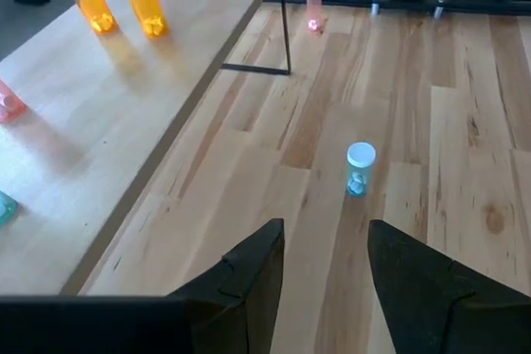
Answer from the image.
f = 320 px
**Question:** If the picture were reflected across its vertical centre line, is the pale blue-green bottle at (4, 201) then to the left or right of the blue bottle at (361, 151)?
**Answer:** right

**Question:** Compared with the spot now at the image centre, does the blue bottle at (361, 151) slip out of the picture later or earlier when the camera turns right?
**Answer:** later

**Question:** Were both items moved onto the same ray from the camera without changing their distances, which would be the occluded one, the blue bottle at (361, 151) or the pale blue-green bottle at (4, 201)?
**Answer:** the blue bottle

**Question:** Pulled directly away from the camera, would the pale blue-green bottle at (4, 201) lead the way ahead of the blue bottle at (361, 151)?
**Answer:** no

